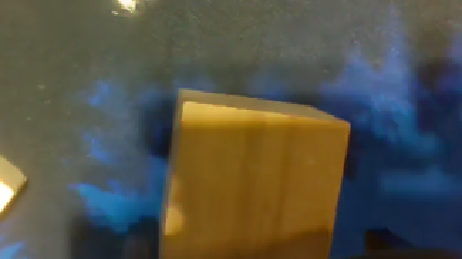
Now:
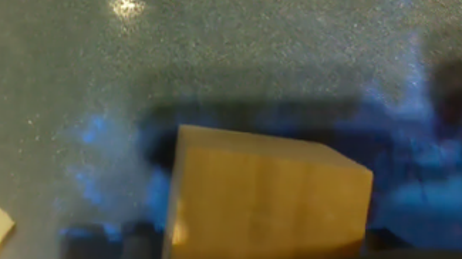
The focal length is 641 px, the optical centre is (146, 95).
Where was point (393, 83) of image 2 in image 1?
[376, 52]
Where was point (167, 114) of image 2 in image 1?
[166, 81]
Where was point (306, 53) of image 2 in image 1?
[296, 24]
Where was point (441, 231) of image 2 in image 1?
[421, 189]
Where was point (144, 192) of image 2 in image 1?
[146, 152]
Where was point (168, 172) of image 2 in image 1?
[169, 134]
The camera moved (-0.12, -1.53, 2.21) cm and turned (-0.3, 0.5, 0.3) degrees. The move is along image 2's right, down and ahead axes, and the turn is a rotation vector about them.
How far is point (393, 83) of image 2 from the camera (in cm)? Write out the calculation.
Match in image 1: (376, 52)
Lens distortion: small
Without the rotation = (376, 52) rotated by (0.3, -0.5, -0.3) degrees = (370, 48)
Shift in y = 48 - 83 = -35 px
Pixels from centre = 48 - 95 = -47 px
Depth = (focal length * move down - pixels from centre * move ahead) / shift = (641 * (-1.53) - (-47) * 2.21) / (-35) = (-980.73 - (-103.87)) / (-35) = -876.86 / (-35) = 25.1 cm
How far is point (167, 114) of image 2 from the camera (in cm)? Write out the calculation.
Match in image 1: (166, 81)
Lens distortion: small
Without the rotation = (166, 81) rotated by (0.3, -0.5, -0.3) degrees = (160, 78)
Shift in y = 78 - 114 = -36 px
Pixels from centre = 78 - 95 = -17 px
Depth = (focal length * move down - pixels from centre * move ahead) / shift = (641 * (-1.53) - (-17) * 2.21) / (-36) = (-980.73 - (-37.57)) / (-36) = -943.16 / (-36) = 26.2 cm
